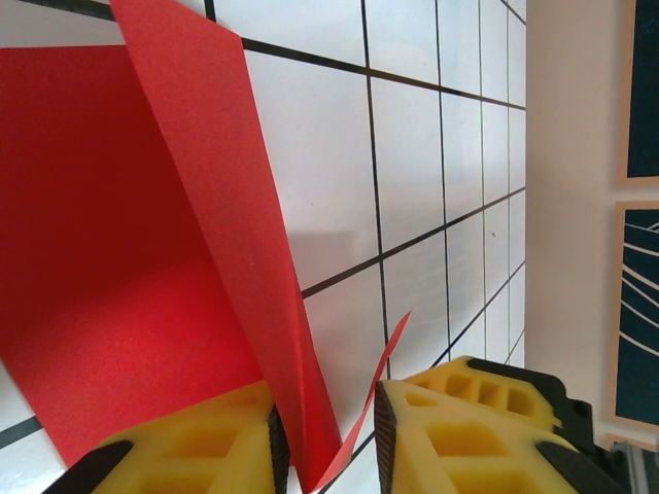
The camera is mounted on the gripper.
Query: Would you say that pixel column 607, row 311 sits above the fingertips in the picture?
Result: Yes
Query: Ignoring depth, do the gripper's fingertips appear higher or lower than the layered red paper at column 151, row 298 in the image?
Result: Lower
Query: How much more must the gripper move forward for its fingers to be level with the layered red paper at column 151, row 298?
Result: 3 cm
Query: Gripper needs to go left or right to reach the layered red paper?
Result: Left
